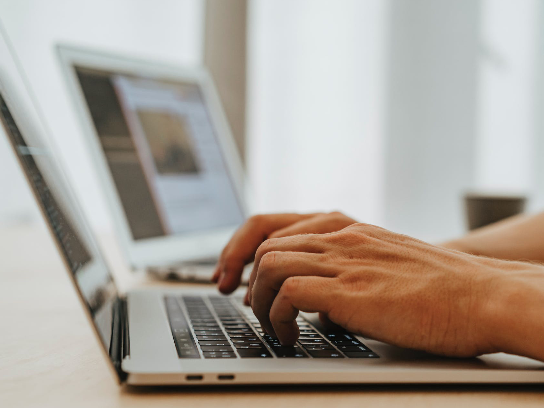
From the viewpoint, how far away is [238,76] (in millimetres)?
2130

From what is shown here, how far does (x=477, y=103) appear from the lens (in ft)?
7.26

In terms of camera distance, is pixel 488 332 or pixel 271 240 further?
pixel 271 240

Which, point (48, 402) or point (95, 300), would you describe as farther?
point (95, 300)

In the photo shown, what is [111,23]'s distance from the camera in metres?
2.15

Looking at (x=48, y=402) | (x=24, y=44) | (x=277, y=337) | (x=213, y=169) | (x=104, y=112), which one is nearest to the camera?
(x=48, y=402)

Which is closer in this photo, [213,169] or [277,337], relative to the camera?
[277,337]

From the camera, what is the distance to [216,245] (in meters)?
1.06

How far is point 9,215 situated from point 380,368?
1.95m

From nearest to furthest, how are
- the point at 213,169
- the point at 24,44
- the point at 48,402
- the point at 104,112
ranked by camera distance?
the point at 48,402 < the point at 104,112 < the point at 213,169 < the point at 24,44

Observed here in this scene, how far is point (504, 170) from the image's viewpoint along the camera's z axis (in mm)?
2193

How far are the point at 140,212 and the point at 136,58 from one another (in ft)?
0.99

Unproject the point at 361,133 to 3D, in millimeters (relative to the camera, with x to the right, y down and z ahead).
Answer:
(370, -290, 2285)

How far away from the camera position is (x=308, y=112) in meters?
2.34

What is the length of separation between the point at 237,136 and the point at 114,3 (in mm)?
681

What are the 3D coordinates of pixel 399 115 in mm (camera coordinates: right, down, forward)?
(532, -367, 2300)

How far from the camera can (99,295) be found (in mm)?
481

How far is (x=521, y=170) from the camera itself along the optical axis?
2.17 m

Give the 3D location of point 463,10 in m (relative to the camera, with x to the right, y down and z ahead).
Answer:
(0.77, -0.78, 2.21)

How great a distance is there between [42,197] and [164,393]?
150 millimetres

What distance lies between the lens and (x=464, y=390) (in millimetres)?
360

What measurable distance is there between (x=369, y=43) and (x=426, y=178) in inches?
23.7

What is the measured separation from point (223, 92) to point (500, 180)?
1155 mm
